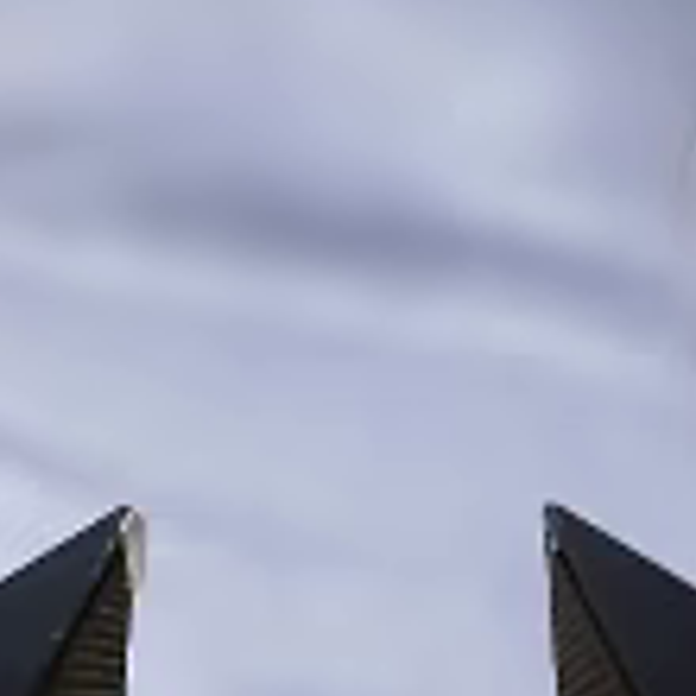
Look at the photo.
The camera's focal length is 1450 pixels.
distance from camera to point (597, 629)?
~141 mm
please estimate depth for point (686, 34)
~224 mm
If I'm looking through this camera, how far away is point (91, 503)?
~293 mm
